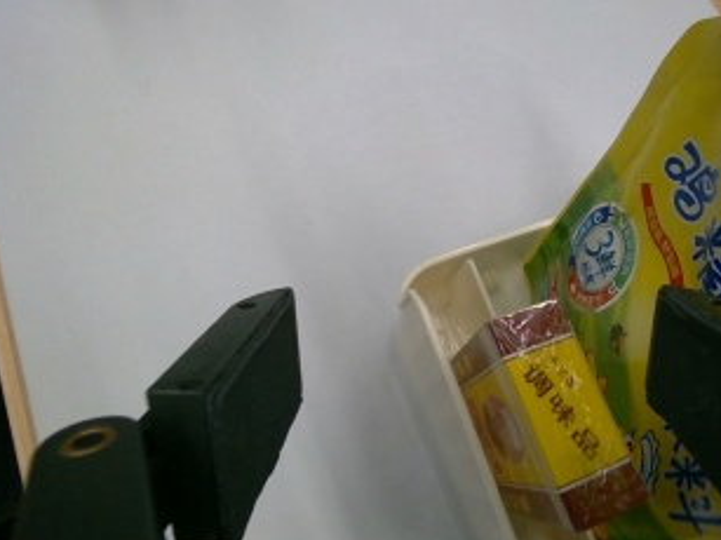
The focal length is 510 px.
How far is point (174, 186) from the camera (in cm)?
26.8
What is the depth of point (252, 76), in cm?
30.0
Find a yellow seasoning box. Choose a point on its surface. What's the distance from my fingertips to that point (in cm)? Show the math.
Where the fingertips would meet: pixel (469, 311), depth ≈ 11.2 cm
Yellow seasoning box: pixel (569, 484), depth ≈ 13.3 cm
Ahead = object depth − fingertip depth = 13.3 − 11.2 = 2.1 cm
Right of the fingertips ≈ 2.8 cm
Down from the fingertips ≈ 4.6 cm
Distance = √(ahead² + right² + down²) = √(2.1² + 2.8² + 4.6²) = 5.8 cm
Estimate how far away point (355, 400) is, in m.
0.250
